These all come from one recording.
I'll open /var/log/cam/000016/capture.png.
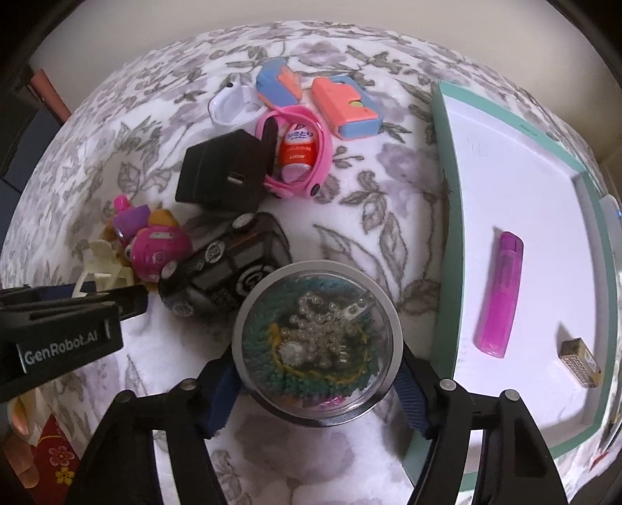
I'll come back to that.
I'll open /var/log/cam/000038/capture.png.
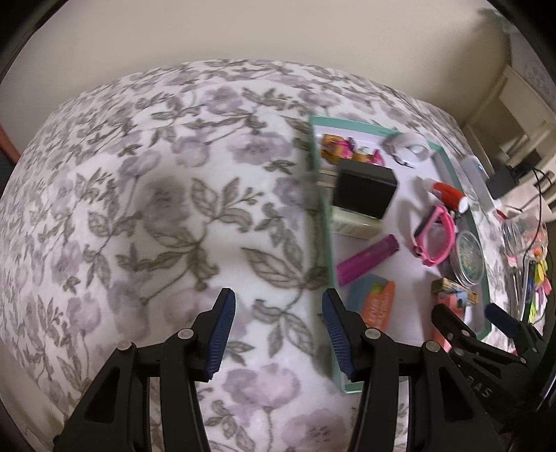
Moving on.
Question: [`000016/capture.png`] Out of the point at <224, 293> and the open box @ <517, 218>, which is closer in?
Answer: The point at <224, 293>.

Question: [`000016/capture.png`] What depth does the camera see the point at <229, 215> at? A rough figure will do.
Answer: 14 cm.

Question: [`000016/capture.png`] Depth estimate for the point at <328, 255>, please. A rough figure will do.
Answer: 13 cm.

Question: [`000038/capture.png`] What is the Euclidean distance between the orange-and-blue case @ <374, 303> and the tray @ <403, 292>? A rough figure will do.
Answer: 5 cm.

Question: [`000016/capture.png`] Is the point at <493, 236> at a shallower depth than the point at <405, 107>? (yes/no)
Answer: Yes.

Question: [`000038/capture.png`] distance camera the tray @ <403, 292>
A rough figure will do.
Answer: 19 cm.

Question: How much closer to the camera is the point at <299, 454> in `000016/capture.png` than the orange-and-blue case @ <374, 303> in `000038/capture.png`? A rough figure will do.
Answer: 6 cm.

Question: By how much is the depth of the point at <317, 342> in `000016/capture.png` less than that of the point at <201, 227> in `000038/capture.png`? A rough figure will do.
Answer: 11 cm.

